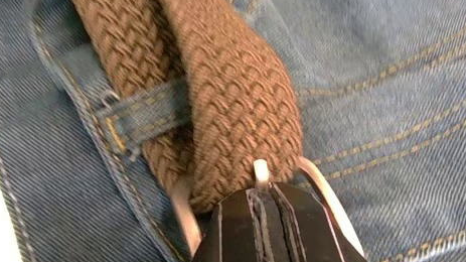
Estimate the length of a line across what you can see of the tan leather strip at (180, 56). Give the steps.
Real size ≈ 4.3 cm
Edge pixels: (114, 88), (246, 25)
Apparent size = √((246 − 114)² + (88 − 25)²) = 146 px
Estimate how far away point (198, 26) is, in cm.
10.7
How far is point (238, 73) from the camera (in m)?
0.099
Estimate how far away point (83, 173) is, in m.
0.119
